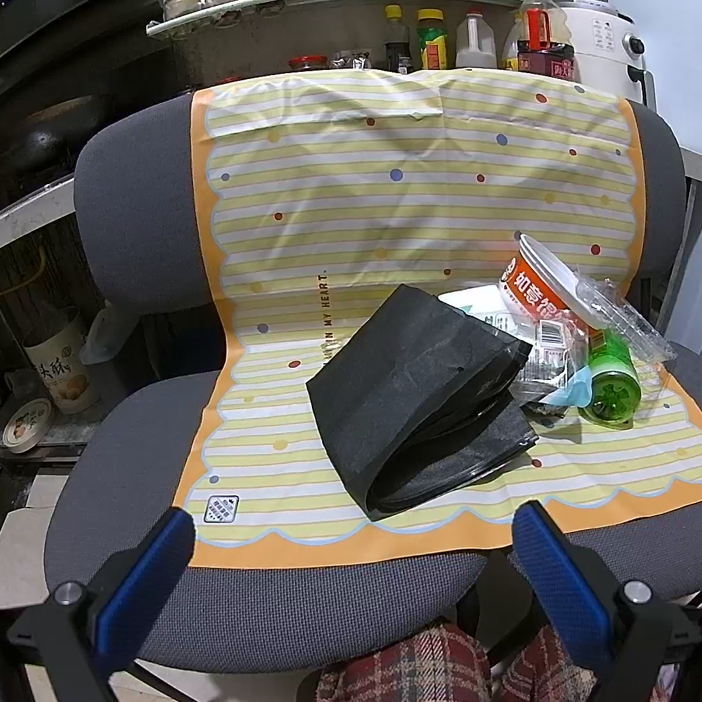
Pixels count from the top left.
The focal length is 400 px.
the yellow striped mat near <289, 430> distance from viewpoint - 39.7 centimeters
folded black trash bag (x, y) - <418, 405>
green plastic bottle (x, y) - <613, 385>
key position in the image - not found
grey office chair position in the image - <251, 610>
